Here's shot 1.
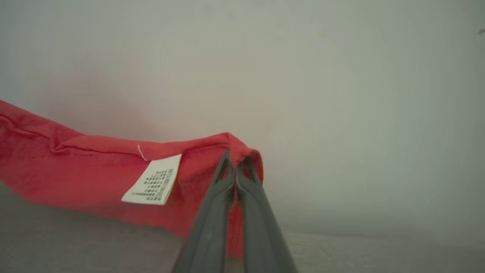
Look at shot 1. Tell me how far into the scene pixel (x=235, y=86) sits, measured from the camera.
24.2 centimeters.
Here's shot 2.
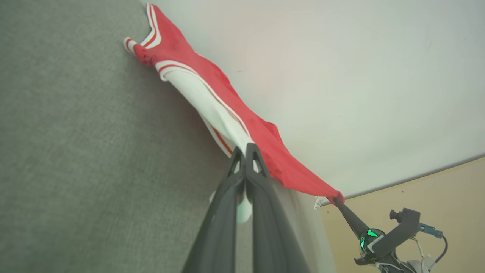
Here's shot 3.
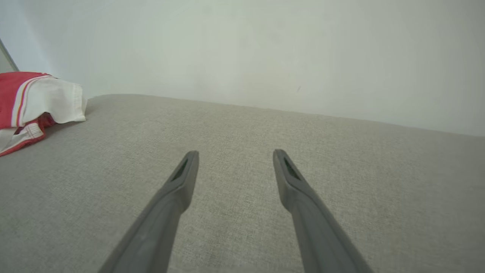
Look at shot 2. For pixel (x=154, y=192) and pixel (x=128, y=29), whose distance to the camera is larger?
Pixel (x=128, y=29).
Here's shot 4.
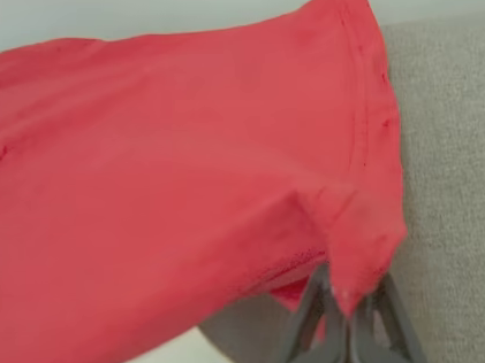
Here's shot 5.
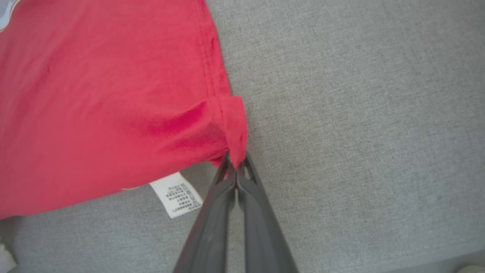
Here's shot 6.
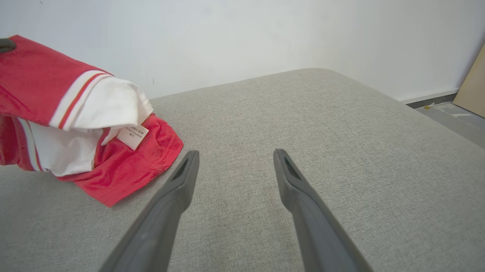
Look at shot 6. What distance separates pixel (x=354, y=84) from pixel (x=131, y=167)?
40.1 centimeters.
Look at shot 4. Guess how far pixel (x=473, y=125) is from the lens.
22.3 centimeters.
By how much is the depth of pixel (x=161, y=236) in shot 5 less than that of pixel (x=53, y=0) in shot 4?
34.4 centimeters.
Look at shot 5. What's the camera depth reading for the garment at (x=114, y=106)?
16.3 centimeters.
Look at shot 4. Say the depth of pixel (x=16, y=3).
50.5 centimeters.
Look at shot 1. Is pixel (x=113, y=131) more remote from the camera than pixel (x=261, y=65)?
Yes.
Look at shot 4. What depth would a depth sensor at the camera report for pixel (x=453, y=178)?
20.6 centimeters.
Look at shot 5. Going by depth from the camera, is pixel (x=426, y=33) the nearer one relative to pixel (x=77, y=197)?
Yes.
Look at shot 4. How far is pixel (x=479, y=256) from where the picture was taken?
17.8 centimeters.
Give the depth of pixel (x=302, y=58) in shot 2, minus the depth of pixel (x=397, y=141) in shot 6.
29.8 centimeters.
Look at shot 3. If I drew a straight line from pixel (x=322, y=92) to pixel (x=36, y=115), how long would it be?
58.9 centimeters.
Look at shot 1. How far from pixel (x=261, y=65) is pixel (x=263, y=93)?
3.4 centimeters.
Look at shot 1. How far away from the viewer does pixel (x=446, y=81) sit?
20.2 centimeters.
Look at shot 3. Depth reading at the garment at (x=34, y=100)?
30.7 centimeters.
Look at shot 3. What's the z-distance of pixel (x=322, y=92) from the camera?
47.6 centimeters.
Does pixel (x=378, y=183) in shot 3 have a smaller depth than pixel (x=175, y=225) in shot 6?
No.
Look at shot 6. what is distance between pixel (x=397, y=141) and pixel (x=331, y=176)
10.7 centimeters.
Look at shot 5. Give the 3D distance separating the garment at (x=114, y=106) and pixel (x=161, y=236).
12.2 centimeters.
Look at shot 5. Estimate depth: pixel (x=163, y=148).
15.1 centimeters.
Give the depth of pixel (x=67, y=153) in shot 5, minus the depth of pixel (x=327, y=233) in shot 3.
10.6 centimeters.
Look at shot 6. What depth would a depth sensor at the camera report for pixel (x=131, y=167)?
20.2 centimeters.
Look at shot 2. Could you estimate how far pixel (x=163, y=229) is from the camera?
14.8 centimeters.
